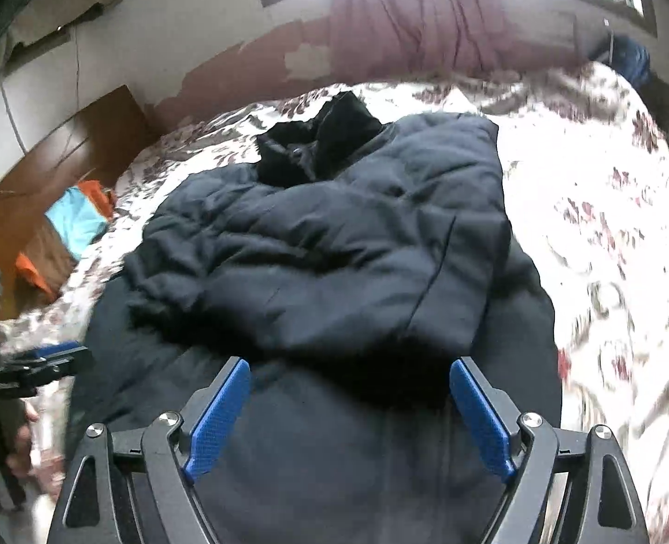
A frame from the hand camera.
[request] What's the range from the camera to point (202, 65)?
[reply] 97.5 centimeters
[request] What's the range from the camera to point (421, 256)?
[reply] 19.2 centimeters
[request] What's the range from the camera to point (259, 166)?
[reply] 43.6 centimeters
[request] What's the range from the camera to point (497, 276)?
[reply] 17.1 centimeters
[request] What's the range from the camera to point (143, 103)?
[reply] 110.0 centimeters
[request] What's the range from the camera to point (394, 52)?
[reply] 80.0 centimeters
